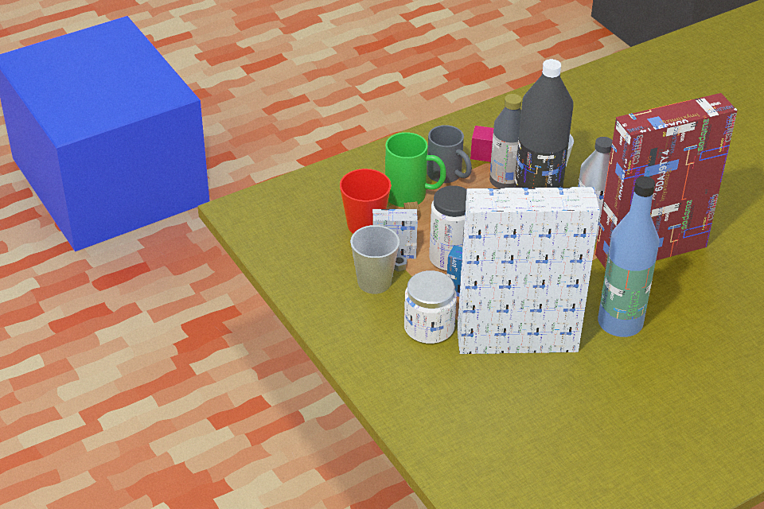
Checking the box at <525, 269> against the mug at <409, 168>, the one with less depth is the box.
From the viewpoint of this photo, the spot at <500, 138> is 2.6m away.
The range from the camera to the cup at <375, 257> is 2.4m.
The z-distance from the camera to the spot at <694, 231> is 2.5m.
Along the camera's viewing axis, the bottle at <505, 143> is 2.6m out.
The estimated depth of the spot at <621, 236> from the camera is 2.2m.
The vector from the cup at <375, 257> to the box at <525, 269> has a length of 0.3m.
